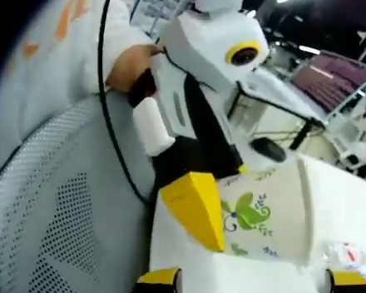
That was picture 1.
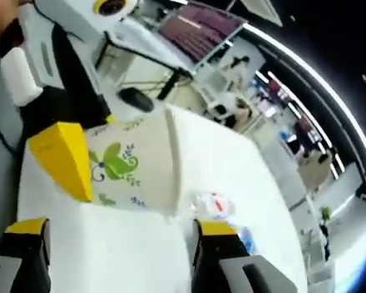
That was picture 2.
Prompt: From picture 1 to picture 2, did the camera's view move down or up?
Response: down

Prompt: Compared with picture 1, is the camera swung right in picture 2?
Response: yes

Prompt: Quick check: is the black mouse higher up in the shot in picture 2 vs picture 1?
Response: yes

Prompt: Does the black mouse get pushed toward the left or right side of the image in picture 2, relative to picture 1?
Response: left

